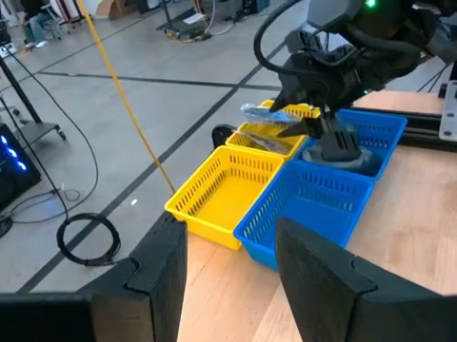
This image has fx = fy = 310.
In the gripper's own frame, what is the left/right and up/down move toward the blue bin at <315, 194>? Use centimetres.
Right 15 cm and down 12 cm
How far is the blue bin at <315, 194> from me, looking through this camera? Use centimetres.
43 cm
